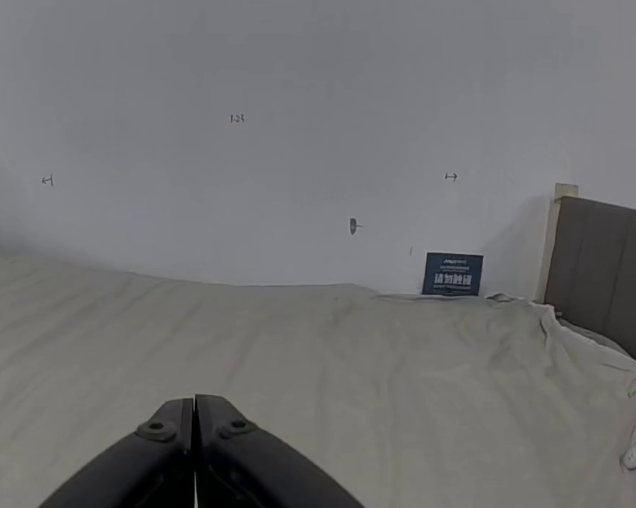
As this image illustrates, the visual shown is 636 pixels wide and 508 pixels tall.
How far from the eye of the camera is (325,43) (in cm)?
104.8

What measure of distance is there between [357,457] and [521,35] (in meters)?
1.18

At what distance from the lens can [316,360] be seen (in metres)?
0.72

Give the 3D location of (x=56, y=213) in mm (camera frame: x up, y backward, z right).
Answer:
(125, -1145, -843)

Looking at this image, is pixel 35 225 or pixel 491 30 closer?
pixel 491 30

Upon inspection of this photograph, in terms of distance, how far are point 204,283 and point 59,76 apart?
2.710ft

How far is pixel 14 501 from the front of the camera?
0.960 feet

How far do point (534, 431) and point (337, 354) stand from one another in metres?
0.37

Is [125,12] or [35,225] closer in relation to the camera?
[125,12]

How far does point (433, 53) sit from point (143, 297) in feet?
3.33

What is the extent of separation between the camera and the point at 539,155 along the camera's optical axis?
112.0 cm

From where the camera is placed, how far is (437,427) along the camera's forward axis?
549 mm

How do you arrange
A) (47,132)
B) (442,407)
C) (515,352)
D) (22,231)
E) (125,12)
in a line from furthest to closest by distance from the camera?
1. (22,231)
2. (47,132)
3. (125,12)
4. (515,352)
5. (442,407)

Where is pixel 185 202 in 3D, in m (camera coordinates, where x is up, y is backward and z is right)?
(0.150, -1.142, -0.380)

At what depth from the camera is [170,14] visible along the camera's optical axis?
1.01 m

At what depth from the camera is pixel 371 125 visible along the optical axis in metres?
1.10

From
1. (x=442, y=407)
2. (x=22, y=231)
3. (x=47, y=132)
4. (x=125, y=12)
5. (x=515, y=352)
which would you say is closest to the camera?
(x=442, y=407)

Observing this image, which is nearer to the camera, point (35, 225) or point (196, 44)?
point (196, 44)

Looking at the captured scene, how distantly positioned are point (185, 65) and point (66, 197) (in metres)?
0.58

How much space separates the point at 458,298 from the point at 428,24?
757 mm

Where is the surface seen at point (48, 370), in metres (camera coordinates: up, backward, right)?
(-0.195, -0.533, -0.410)

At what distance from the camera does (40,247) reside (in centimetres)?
117.0

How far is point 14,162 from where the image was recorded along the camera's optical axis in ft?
3.62
